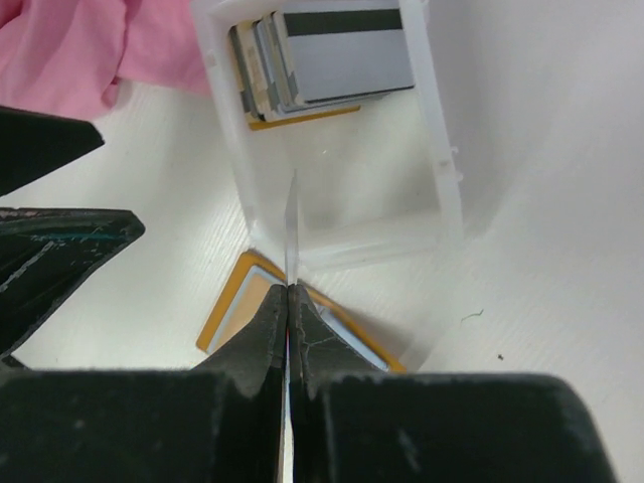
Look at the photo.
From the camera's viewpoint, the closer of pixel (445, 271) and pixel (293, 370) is pixel (293, 370).
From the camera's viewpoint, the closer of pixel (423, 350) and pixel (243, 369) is pixel (243, 369).
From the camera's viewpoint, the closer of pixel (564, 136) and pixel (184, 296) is pixel (564, 136).
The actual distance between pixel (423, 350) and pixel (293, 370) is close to 0.274 m.
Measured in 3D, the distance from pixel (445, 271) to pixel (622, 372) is 0.134 m.
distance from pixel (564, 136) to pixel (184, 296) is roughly 0.308 m
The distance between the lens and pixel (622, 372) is 0.306 m.
